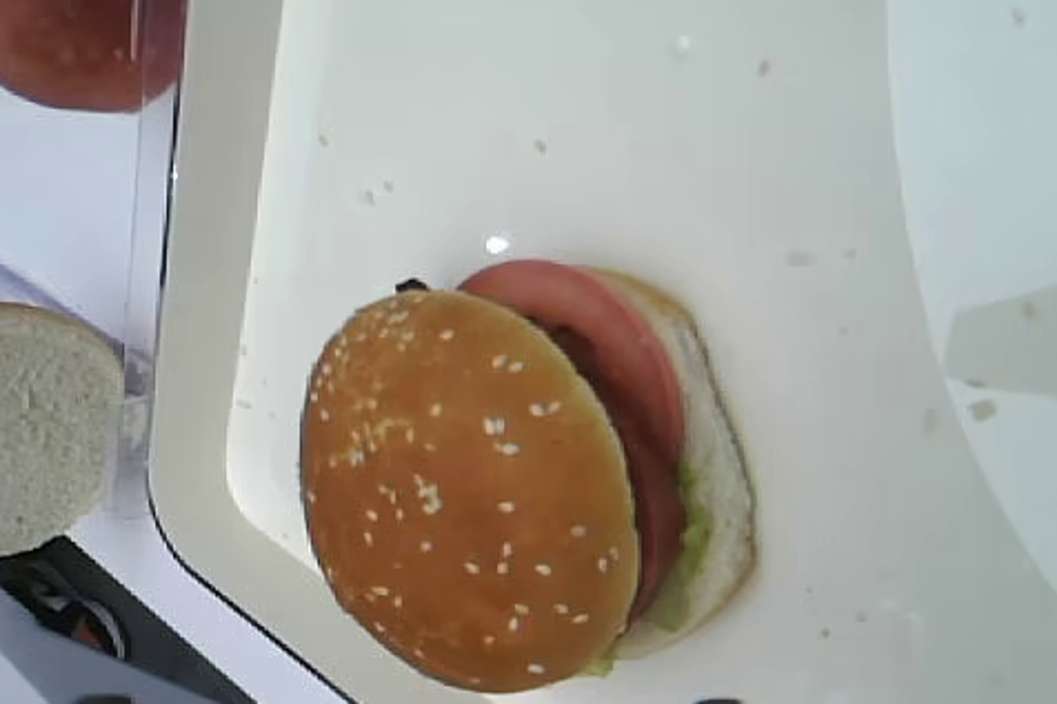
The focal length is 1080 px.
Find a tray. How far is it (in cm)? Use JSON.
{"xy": [727, 143], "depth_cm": 21.5}
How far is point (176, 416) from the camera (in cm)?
33.2
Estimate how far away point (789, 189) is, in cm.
20.9
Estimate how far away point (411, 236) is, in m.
0.275
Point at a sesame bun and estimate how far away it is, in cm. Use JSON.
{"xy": [465, 483], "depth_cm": 20.1}
